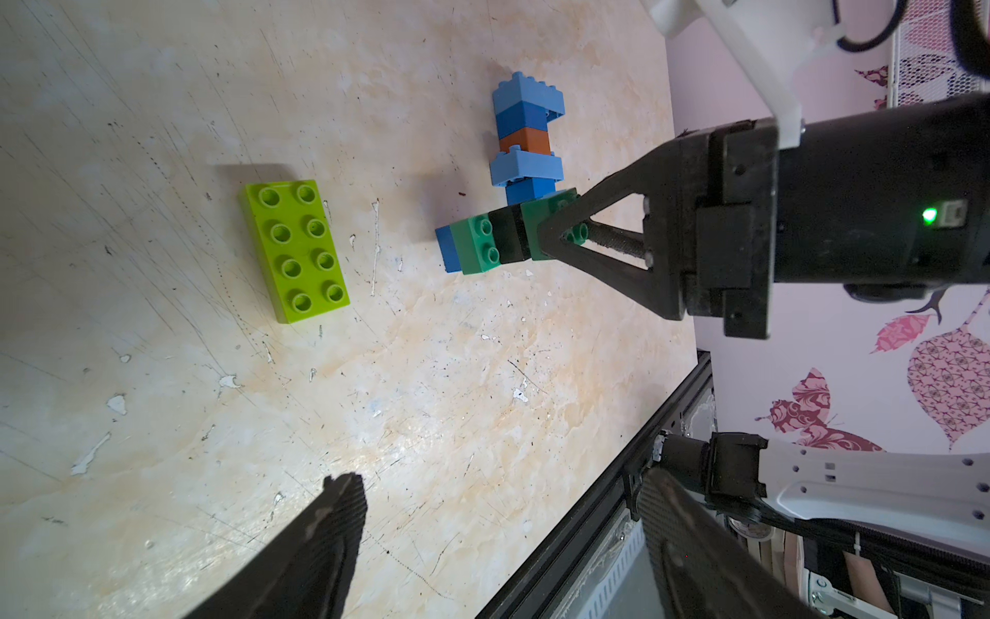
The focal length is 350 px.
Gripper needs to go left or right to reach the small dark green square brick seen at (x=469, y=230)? My answer: left.
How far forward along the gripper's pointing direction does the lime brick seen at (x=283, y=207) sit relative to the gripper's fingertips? 0.105 m forward.
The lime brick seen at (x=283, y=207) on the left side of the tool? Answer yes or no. yes
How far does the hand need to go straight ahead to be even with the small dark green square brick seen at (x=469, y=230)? It's 0.136 m.
